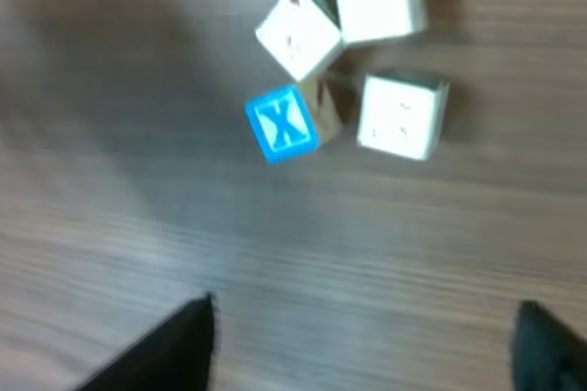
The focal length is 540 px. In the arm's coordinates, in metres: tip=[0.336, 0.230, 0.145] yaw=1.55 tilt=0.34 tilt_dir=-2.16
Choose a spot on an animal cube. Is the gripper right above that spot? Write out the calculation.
Animal cube: at (405, 96)
Where the gripper would land: (469, 123)
Offset right in the image: about -0.022 m
Offset up in the image: about 0.017 m
Image right, in the arm's axes = (cos(yaw), sin(yaw)) = (cos(1.55), sin(1.55)) = (0.021, 1.000)
Image up, in the arm's axes = (-sin(yaw), cos(yaw)) = (-1.000, 0.021)
Move = offset right * image right + offset up * image up = -0.022 * (0.021, 1.000) + 0.017 * (-1.000, 0.021) = (-0.017, -0.022) m
Goal = tip + move = (0.336, 0.230) + (-0.017, -0.022) = (0.319, 0.208) m
Distance to move = sqrt((-0.017)^2 + (-0.022)^2) = 0.028 m
Lined up (within 0.02 m)? 0.028 >= 0.02, so no
